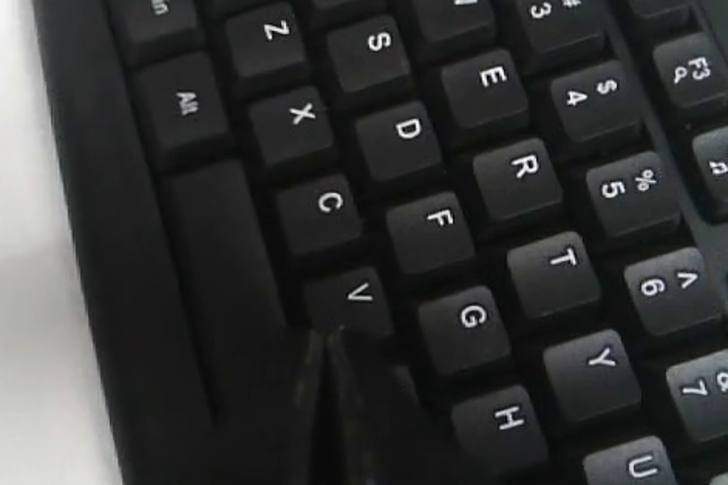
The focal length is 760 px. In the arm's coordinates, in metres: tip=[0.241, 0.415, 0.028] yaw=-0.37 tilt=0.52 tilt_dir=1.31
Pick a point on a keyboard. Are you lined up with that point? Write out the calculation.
Keyboard: at (475, 119)
Going straight down, the gripper lands at: (327, 413)
Offset right in the image ≈ 0.028 m
Offset up in the image ≈ 0.056 m
Image right, in the arm's axes = (cos(yaw), sin(yaw)) = (cos(-0.37), sin(-0.37)) = (0.932, -0.362)
Image up, in the arm's axes = (-sin(yaw), cos(yaw)) = (0.362, 0.932)
Move = offset right × image right + offset up × image up = 0.028 × (0.932, -0.362) + 0.056 × (0.362, 0.932) = (0.046, 0.042) m
Target = tip + move = (0.241, 0.415) + (0.046, 0.042) = (0.287, 0.457) m
Length of the move = √(0.046² + 0.042²) = 0.062 m
Lined up (within 0.02 m)? 0.062 ≥ 0.02, so no
